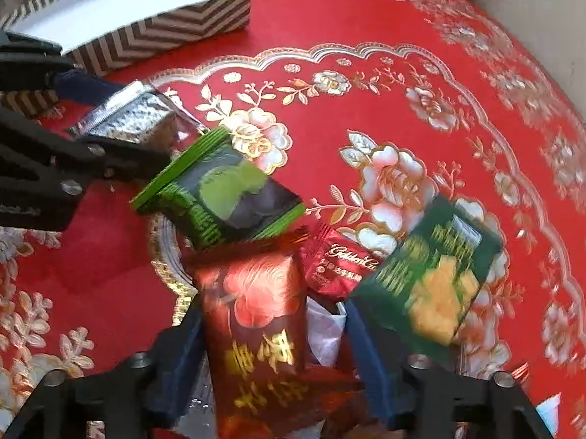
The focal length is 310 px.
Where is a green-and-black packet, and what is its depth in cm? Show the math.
Position in the image: (227, 199)
Edge pixels: (187, 238), (255, 166)
Size in the image = sqrt((255 - 187)^2 + (238 - 166)^2) = 99 px
Actual size: about 4.3 cm
Distance from the camera = focal length * actual size / size in the image = 310 * 4.3 / 99 = 13.5 cm
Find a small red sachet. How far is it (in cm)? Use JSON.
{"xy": [341, 268], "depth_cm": 13.9}
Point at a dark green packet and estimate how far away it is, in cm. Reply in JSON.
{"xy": [436, 283], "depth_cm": 12.7}
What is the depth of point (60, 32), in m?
0.211
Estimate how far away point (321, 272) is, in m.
0.139
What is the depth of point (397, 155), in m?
0.178
